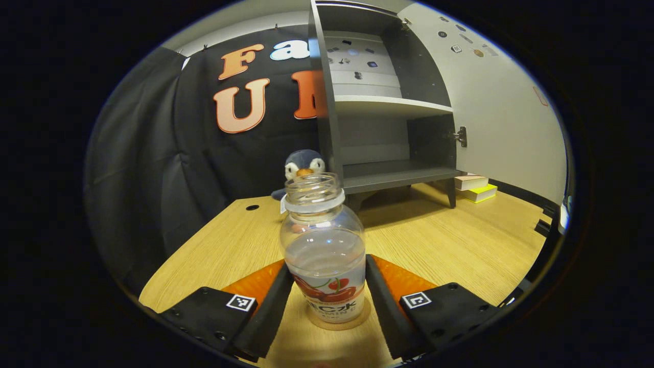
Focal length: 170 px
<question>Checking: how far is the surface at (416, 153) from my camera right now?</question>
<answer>56 centimeters</answer>
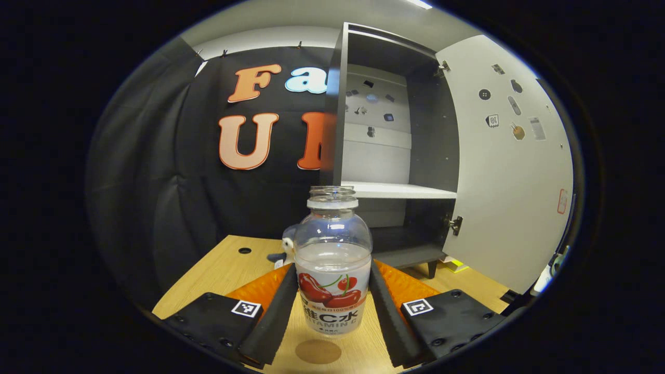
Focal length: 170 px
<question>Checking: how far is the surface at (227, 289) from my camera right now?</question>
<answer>32 centimeters</answer>
